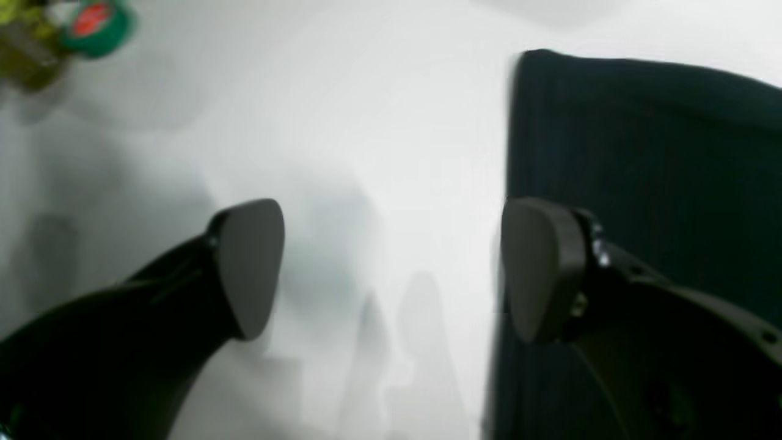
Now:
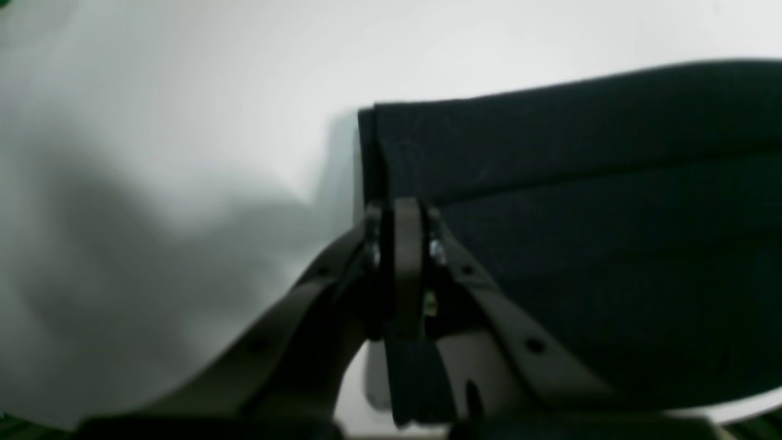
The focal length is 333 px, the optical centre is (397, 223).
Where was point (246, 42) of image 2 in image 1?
[336, 198]
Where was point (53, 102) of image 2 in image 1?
[113, 206]
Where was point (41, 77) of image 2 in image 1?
[109, 176]
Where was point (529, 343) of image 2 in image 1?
on the gripper
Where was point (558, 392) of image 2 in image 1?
on the gripper
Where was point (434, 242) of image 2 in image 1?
on the gripper
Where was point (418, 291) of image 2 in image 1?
on the gripper
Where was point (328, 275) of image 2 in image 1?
on the gripper
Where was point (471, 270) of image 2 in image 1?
on the gripper
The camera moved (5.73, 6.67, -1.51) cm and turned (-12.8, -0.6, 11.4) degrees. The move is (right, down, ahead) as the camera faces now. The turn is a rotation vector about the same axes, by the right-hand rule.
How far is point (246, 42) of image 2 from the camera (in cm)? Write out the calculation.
Same point in image 1: (336, 198)
Lens distortion: small
Corrected for the turn = (336, 198) rotated by (12.8, 0.6, -11.4) degrees = (326, 134)
Shift in y = 134 - 42 = 92 px
Pixels from centre = 134 - 223 = -89 px
Depth = (focal length * move down - pixels from centre * move ahead) / shift = (333 * 6.67 - (-89) * (-1.51)) / 92 = (2221.11 - 134.39) / 92 = 2086.72 / 92 = 22.7 cm
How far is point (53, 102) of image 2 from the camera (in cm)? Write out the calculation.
Same point in image 1: (113, 206)
Lens distortion: too large to triangulate
Depth by eye ≈ 24.3 cm
